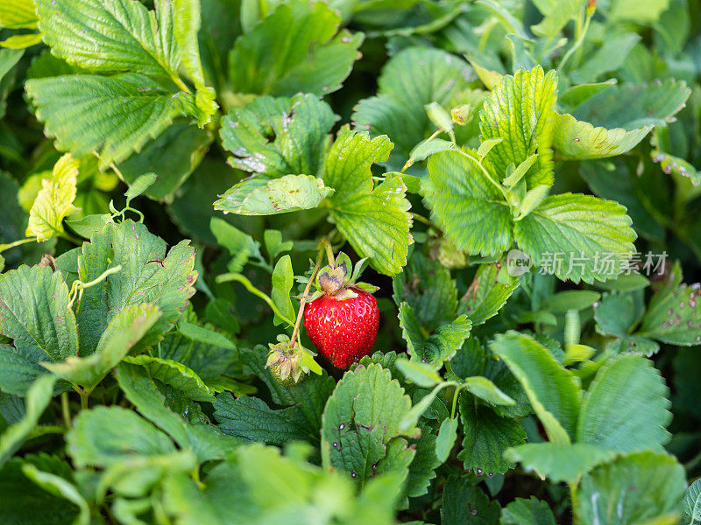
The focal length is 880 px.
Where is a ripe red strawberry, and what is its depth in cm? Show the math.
Location: (343, 325)
Endpoints: (327, 357), (361, 290)
Apparent size = √((361 - 327)² + (357 - 290)²) = 75 px
True size ≈ 2.9 cm
Distance from the camera = focal length · true size / apparent size = 880 · 2.9 / 75 = 34.0 cm
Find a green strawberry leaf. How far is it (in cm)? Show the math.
Location: (112, 105)
Endpoints: (37, 110), (182, 114)
Apparent size = √((182 - 37)² + (114 - 110)²) = 145 px
True size ≈ 5.7 cm
Distance from the camera = focal length · true size / apparent size = 880 · 5.7 / 145 = 34.6 cm
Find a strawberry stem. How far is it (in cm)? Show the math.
Location: (309, 285)
Endpoints: (290, 347), (328, 241)
Apparent size = √((328 - 290)² + (347 - 241)²) = 113 px
True size ≈ 4.6 cm
Distance from the camera = focal length · true size / apparent size = 880 · 4.6 / 113 = 35.8 cm
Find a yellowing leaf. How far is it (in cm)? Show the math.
Location: (54, 200)
Endpoints: (38, 240), (72, 157)
Apparent size = √((72 - 38)² + (240 - 157)²) = 90 px
True size ≈ 3.5 cm
Distance from the camera = focal length · true size / apparent size = 880 · 3.5 / 90 = 34.2 cm
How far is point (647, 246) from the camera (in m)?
0.436
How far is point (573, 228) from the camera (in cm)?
34.2
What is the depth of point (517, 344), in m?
0.302
